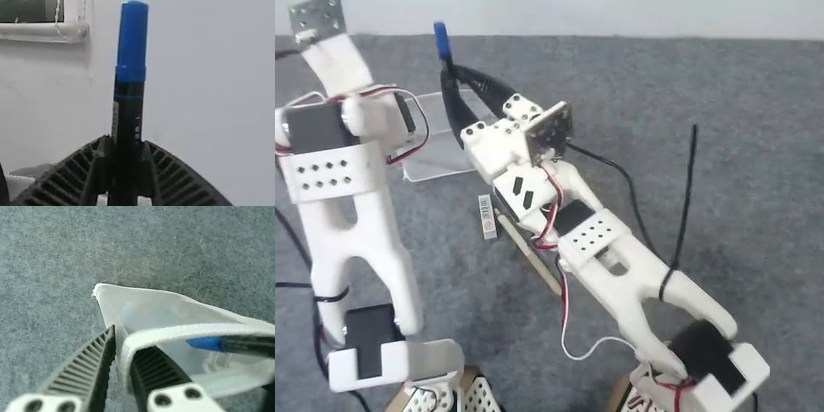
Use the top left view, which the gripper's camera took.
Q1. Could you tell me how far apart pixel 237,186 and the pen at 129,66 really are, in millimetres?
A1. 351 millimetres

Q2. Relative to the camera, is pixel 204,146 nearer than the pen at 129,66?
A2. No

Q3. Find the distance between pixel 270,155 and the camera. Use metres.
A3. 0.396 metres

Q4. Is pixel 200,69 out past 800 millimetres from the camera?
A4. No

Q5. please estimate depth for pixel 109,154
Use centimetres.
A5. 12.5 centimetres

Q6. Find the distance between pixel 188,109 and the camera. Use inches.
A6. 18.3 inches

